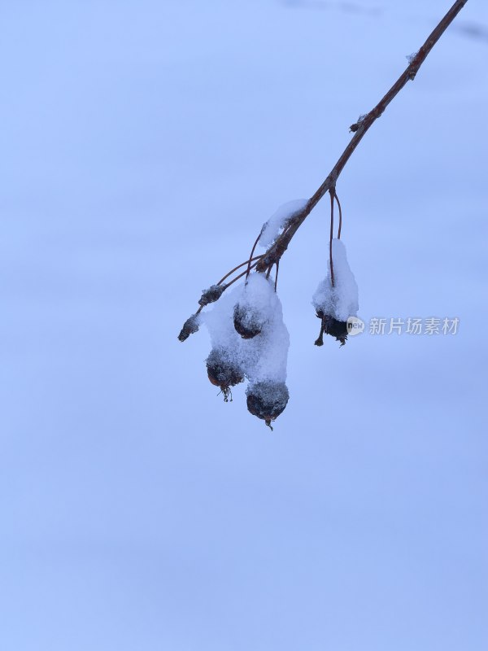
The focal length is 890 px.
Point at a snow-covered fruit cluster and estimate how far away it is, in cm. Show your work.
Location: (263, 317)
Endpoints: (222, 394), (337, 198)
Apparent size = sqrt((337 - 222)^2 + (394 - 198)^2) = 227 px
Physical size: about 5.4 cm
Distance from the camera = focal length * physical size / apparent size = 890 * 5.4 / 227 = 21.2 cm
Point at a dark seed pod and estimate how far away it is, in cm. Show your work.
Location: (267, 399)
Endpoints: (250, 412), (285, 385)
Apparent size = sqrt((285 - 250)^2 + (412 - 385)^2) = 44 px
Physical size: about 1.1 cm
Distance from the camera = focal length * physical size / apparent size = 890 * 1.1 / 44 = 22.3 cm
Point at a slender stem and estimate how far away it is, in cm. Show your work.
Location: (331, 237)
Endpoints: (331, 188), (332, 286)
Apparent size = sqrt((332 - 331)^2 + (286 - 188)^2) = 98 px
Physical size: about 2.4 cm
Distance from the camera = focal length * physical size / apparent size = 890 * 2.4 / 98 = 21.8 cm
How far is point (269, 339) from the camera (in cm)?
21.1
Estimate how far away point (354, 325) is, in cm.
22.7
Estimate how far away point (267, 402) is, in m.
0.213
